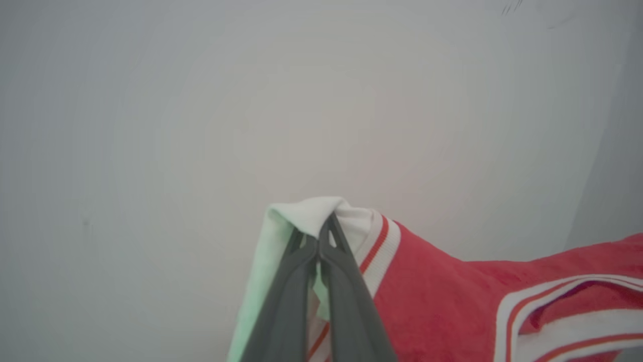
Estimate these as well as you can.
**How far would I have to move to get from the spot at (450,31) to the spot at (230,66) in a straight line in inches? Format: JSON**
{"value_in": 10.1}

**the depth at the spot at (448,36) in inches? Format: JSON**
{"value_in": 11.1}

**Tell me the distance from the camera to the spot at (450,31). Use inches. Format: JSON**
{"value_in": 11.2}

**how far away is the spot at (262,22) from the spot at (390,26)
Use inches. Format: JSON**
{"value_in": 5.6}

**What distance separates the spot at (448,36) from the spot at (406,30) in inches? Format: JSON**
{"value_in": 2.1}

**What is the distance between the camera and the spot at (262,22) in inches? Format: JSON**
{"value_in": 10.0}

